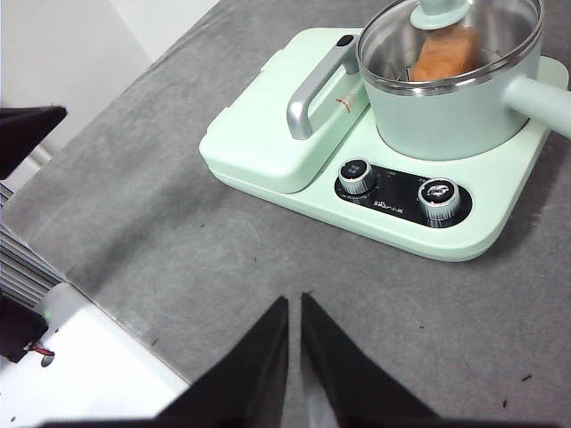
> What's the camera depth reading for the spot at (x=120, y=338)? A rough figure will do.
48cm
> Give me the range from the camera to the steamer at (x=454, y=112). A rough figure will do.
34cm
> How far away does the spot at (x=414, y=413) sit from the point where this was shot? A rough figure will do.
7cm
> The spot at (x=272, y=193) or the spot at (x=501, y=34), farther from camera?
the spot at (x=272, y=193)
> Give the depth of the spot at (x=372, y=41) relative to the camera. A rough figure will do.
40cm
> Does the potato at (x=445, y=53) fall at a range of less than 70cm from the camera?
yes
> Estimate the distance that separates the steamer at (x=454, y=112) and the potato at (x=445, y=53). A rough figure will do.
6cm
